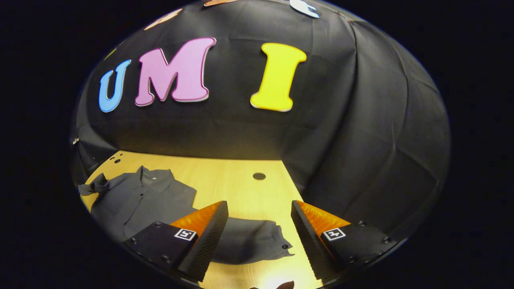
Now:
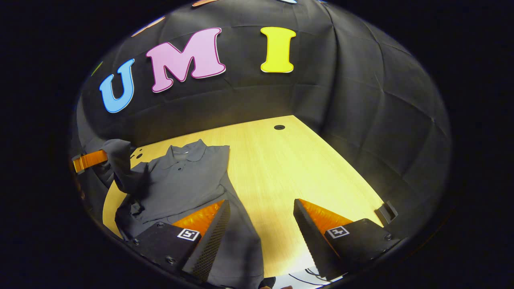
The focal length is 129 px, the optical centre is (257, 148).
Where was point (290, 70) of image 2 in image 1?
[288, 107]
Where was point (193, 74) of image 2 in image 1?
[174, 94]
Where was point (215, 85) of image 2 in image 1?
[195, 112]
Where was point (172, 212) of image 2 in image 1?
[123, 233]
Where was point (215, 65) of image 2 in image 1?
[198, 88]
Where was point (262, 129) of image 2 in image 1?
[239, 175]
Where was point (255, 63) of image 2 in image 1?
[245, 93]
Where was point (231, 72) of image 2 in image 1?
[216, 101]
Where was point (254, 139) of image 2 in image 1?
[221, 185]
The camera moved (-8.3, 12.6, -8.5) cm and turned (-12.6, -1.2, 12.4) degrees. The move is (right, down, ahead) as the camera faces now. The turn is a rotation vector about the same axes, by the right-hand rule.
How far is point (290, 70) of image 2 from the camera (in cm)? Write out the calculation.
Match in image 1: (288, 107)
Lens distortion: too large to triangulate
Depth ≈ 51.4 cm
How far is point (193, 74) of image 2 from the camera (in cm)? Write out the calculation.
Match in image 1: (174, 94)
Lens distortion: too large to triangulate
Depth ≈ 42.2 cm
